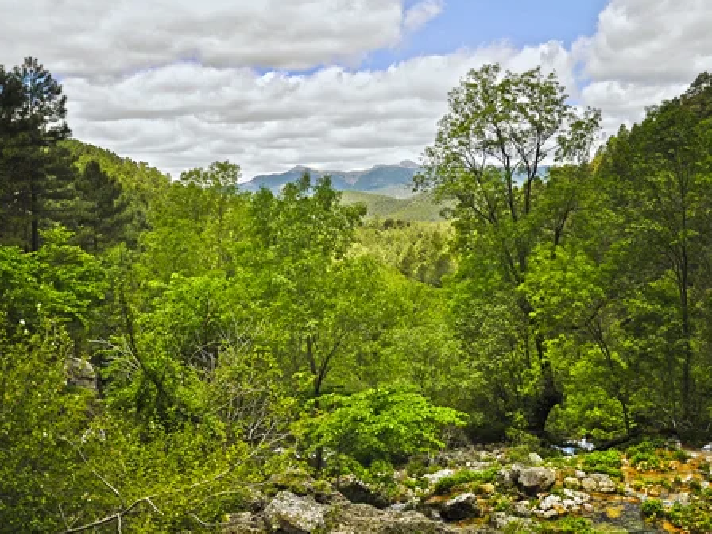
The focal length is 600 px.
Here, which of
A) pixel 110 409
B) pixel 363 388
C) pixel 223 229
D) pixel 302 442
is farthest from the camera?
pixel 223 229

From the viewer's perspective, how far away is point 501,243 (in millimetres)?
24583

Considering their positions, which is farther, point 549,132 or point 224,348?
point 549,132

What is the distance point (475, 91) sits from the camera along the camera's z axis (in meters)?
24.8

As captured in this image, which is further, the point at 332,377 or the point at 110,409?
the point at 332,377

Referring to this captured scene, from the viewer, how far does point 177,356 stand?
51.5ft

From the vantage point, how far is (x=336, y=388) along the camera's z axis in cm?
2095

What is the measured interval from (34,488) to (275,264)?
14627mm

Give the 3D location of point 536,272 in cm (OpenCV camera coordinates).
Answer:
(667, 20, 2259)

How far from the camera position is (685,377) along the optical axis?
21728 mm

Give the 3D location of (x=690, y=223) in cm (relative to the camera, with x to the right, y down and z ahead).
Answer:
(1184, -155, 2182)

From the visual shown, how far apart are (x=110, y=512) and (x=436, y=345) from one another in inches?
702

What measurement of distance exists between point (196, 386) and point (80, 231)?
2712 cm

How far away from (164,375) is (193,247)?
16.1 m

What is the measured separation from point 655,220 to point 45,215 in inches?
1111

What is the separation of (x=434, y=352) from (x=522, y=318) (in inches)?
147

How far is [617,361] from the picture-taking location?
21.8 metres

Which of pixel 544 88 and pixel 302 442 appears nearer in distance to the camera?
pixel 302 442

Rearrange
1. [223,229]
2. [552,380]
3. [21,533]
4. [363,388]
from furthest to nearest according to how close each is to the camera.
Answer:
[223,229]
[552,380]
[363,388]
[21,533]

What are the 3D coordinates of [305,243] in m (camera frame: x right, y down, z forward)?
(-1.79, -0.82, 21.22)

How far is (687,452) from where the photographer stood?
21.2 metres

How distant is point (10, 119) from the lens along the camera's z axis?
25.3 metres

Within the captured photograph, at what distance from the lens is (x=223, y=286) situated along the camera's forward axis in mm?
19382
